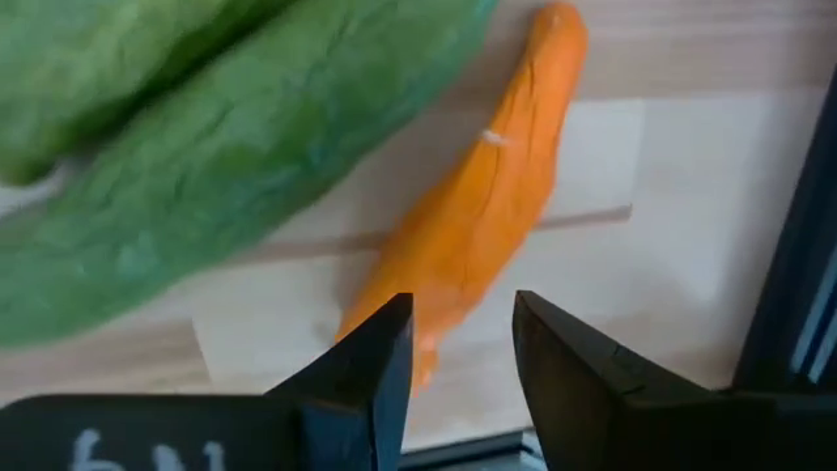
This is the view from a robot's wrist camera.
For the fingertips to be even with the carrot at (478, 223), the arm must advance 21 mm.
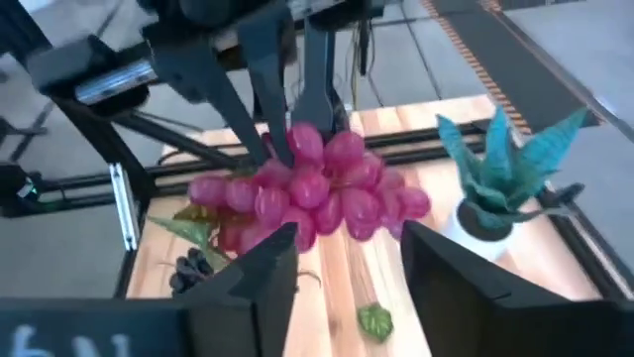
For the fingertips to be even with the magenta grapes at (312, 193), the arm must advance 53 mm.
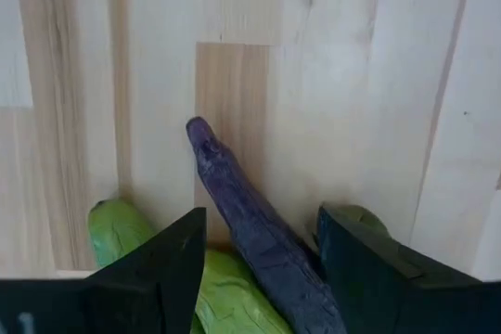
For the fingertips to be even with the dark purple toy eggplant at (252, 231), the arm must advance 34 mm.
